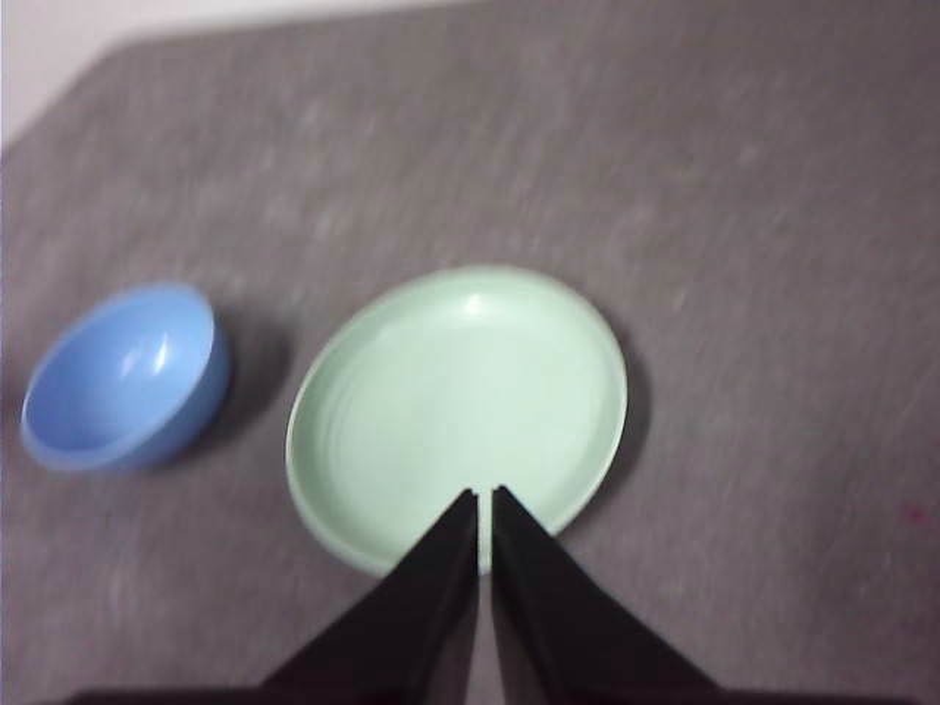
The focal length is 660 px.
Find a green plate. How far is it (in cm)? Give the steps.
Position in the image: (478, 378)
Opposite edges: (288, 424), (625, 415)
Apparent span = √((625 − 288)² + (424 − 415)²) = 337 px
True span ≈ 20.1 cm
Depth = focal length × true span ÷ apparent span = 660 × 20.1 ÷ 337 = 39.4 cm
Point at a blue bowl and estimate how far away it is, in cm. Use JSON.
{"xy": [132, 382], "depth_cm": 48.0}
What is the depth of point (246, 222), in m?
0.58
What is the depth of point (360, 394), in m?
0.43
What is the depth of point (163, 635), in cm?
36.9
